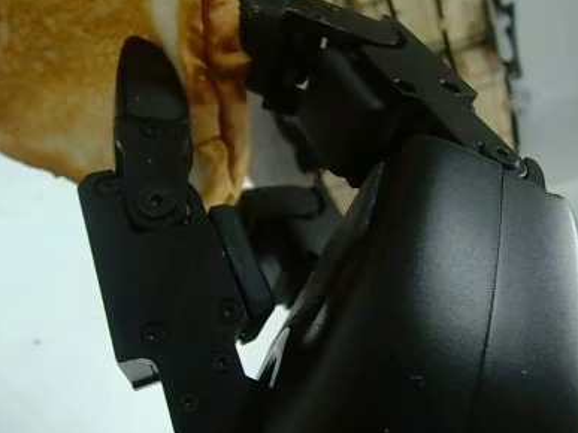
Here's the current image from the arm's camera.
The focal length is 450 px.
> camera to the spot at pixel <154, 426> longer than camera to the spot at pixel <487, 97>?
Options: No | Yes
No
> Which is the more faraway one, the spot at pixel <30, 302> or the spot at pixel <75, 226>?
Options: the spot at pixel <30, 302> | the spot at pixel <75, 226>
the spot at pixel <75, 226>
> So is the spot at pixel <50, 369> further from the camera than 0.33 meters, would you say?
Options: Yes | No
No
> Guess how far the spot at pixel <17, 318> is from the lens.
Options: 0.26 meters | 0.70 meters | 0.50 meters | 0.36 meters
0.26 meters
